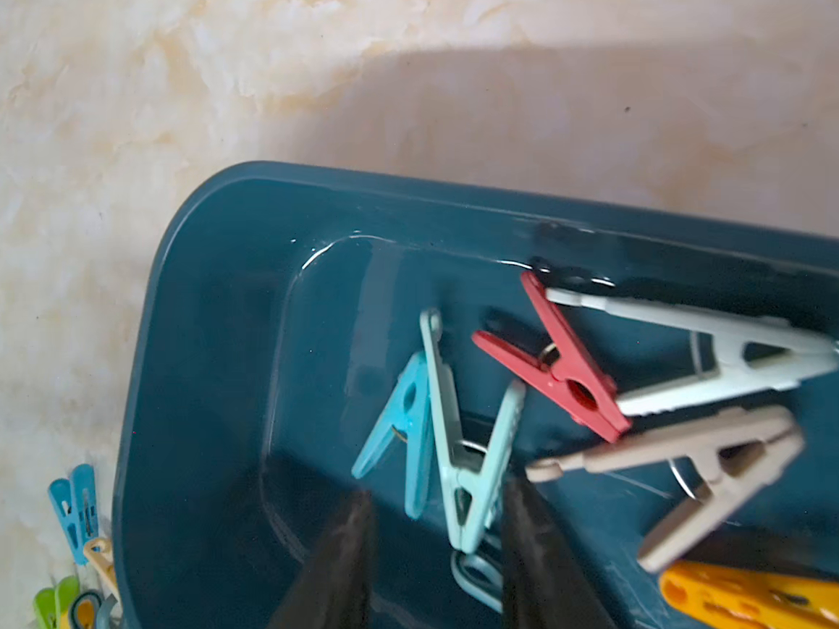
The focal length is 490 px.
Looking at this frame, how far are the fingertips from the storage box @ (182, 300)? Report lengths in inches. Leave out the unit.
5.3
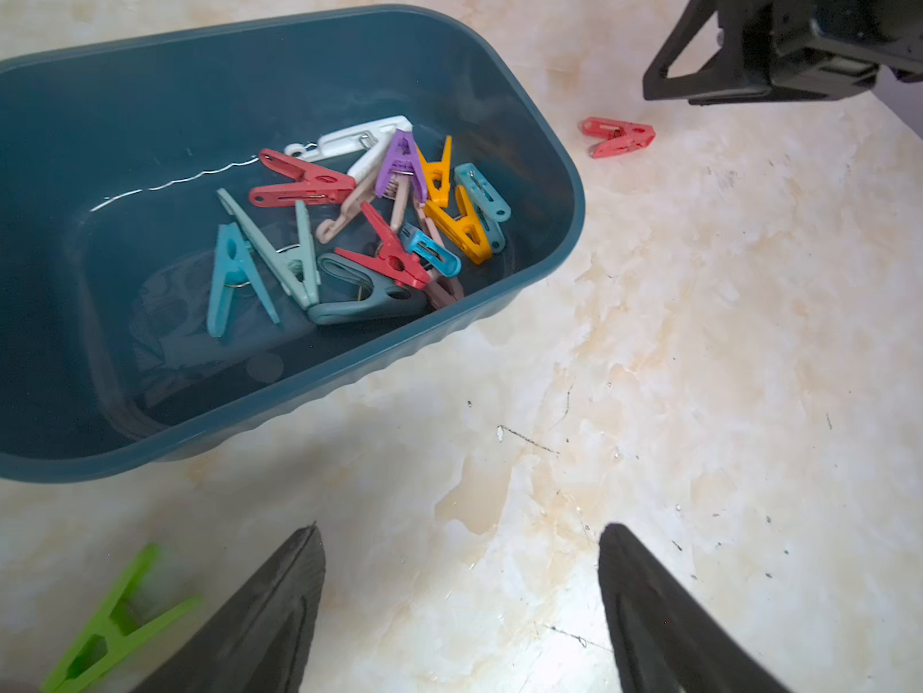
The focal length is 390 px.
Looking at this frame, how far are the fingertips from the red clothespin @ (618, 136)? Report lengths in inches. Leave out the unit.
11.9
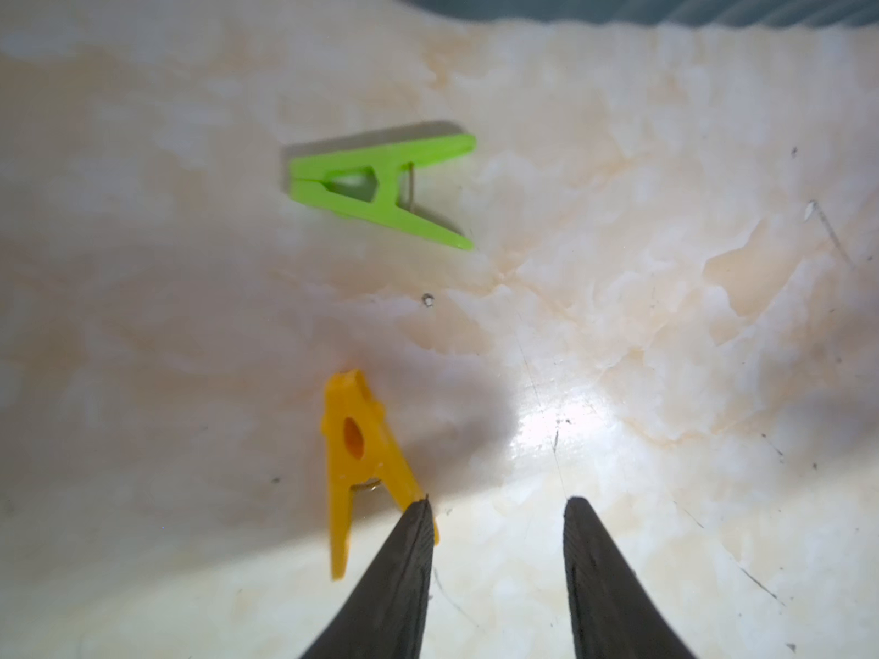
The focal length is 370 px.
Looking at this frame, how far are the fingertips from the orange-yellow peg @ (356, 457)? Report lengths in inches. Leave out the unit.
1.5
